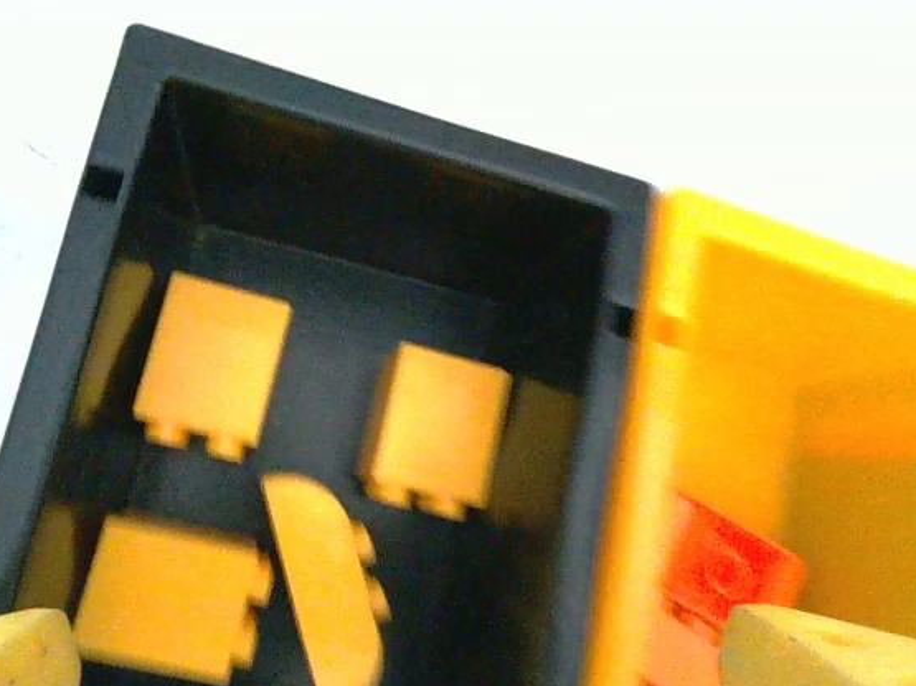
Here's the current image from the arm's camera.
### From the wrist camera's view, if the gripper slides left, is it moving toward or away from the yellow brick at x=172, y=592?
toward

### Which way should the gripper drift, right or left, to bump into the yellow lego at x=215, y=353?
left

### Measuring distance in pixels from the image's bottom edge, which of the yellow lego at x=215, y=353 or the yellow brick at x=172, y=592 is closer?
the yellow brick

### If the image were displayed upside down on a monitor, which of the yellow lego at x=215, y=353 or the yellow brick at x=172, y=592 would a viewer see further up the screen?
the yellow brick

